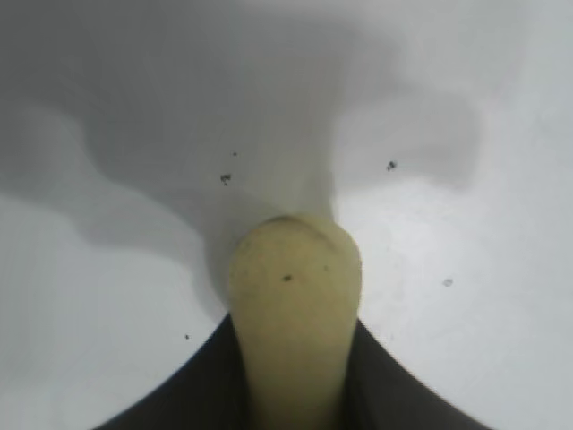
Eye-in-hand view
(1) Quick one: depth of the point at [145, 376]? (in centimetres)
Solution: Roughly 15.5 cm.
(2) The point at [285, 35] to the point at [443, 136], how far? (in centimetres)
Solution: Straight line: 5.1 cm.
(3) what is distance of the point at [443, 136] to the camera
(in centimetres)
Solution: Approximately 12.8 cm.
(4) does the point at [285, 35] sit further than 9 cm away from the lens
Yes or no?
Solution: yes
